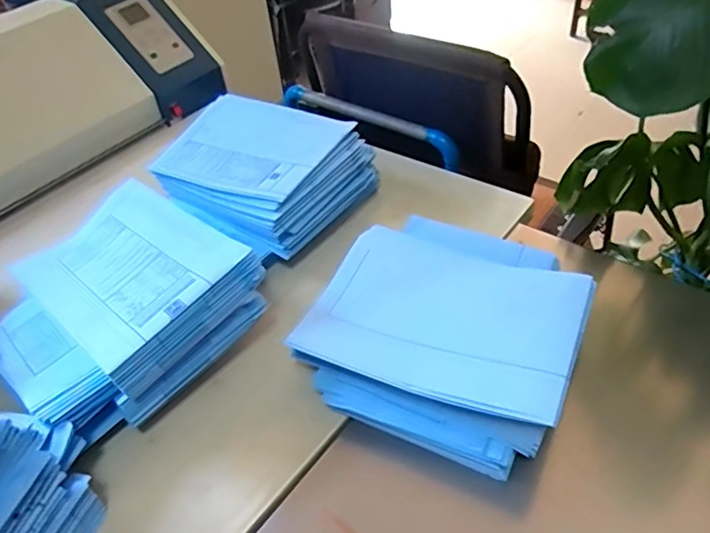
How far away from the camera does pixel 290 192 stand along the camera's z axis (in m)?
0.814

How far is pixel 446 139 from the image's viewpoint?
3.513 feet

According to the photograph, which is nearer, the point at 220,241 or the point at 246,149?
the point at 220,241

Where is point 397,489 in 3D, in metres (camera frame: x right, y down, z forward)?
(0.052, 0.274, 0.697)

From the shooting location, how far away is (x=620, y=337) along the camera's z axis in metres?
1.105

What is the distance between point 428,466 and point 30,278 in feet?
1.937

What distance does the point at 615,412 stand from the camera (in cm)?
113.9

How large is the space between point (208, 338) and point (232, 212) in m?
0.220

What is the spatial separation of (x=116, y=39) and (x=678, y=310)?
122.7 cm

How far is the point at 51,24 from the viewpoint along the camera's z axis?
3.802 ft

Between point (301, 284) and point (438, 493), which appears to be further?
point (301, 284)

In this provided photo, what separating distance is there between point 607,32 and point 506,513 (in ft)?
1.993

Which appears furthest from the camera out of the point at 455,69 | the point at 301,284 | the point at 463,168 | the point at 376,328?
the point at 463,168

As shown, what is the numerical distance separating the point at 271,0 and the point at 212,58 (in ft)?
4.080

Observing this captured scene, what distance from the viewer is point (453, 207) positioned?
3.321 ft

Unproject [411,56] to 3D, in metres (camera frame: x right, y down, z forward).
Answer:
(0.099, -0.369, 0.997)

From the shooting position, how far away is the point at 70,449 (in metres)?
0.612

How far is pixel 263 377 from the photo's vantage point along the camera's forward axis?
72.9 centimetres

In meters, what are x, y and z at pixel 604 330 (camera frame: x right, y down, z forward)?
(0.487, 0.125, 1.107)

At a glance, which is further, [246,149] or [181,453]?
[246,149]

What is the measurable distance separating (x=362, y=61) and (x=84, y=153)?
0.585 m

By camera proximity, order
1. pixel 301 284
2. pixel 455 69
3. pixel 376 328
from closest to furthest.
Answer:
pixel 376 328 < pixel 301 284 < pixel 455 69

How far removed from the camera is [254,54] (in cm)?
130.7
